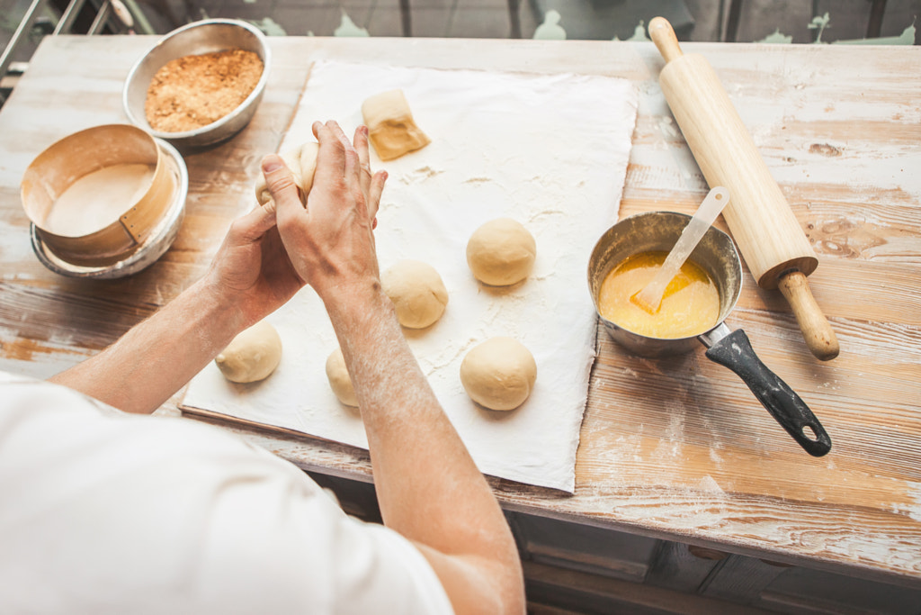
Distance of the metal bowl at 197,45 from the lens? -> That's 875 mm.
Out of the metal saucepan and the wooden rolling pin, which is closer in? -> The metal saucepan, I think.
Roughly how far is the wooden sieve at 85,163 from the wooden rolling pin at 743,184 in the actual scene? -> About 724 mm.
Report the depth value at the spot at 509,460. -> 619 mm or so.
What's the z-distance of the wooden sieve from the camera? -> It's about 756 mm away.
